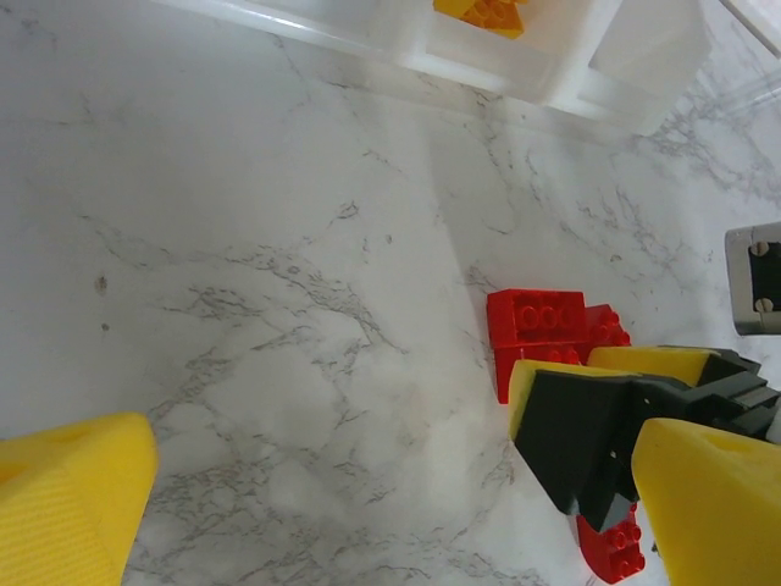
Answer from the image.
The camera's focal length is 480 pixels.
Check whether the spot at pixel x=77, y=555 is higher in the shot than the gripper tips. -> No
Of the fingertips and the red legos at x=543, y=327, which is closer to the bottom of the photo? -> The fingertips
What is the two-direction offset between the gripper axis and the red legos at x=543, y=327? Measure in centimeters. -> 8.6 cm right / 8.3 cm down
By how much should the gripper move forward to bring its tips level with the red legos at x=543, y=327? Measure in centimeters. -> Approximately 16.4 cm
